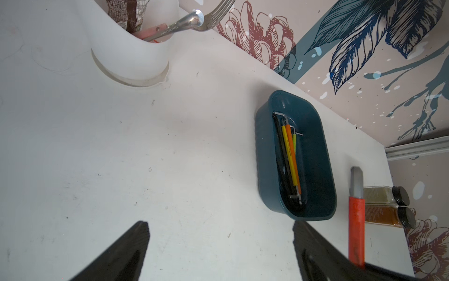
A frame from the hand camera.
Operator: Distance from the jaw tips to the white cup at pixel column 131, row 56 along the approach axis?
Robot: approx. 6 inches
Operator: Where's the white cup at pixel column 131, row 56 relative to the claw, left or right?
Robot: left
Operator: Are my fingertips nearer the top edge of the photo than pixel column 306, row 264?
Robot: yes
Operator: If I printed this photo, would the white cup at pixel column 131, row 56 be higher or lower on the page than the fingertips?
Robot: higher
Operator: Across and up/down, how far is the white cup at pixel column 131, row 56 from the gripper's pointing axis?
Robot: left: 5 inches, up: 3 inches
